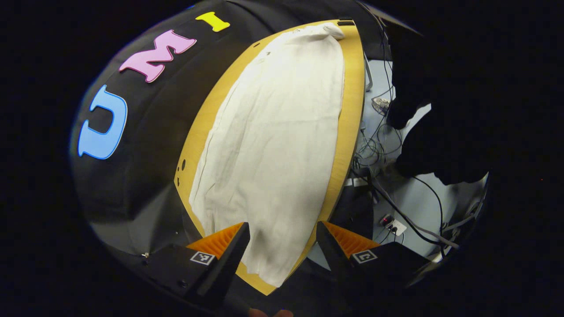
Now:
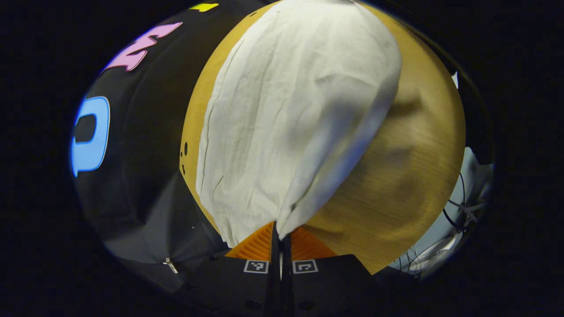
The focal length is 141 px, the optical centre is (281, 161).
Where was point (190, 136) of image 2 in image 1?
[188, 155]
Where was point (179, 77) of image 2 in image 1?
[189, 101]
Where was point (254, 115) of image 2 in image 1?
[236, 144]
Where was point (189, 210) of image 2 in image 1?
[176, 218]
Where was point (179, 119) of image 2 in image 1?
[182, 138]
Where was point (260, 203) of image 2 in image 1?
[229, 199]
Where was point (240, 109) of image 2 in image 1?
[228, 139]
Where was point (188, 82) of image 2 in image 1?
[195, 107]
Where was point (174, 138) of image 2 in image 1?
[175, 153]
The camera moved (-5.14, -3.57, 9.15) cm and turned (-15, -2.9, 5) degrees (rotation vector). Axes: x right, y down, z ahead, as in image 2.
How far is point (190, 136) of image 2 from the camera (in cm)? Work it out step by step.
Same point in image 1: (188, 155)
Lens distortion: too large to triangulate
Estimated depth ≈ 41.0 cm
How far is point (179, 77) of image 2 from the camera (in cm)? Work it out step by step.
Same point in image 1: (189, 101)
Lens distortion: too large to triangulate
Estimated depth ≈ 35.9 cm
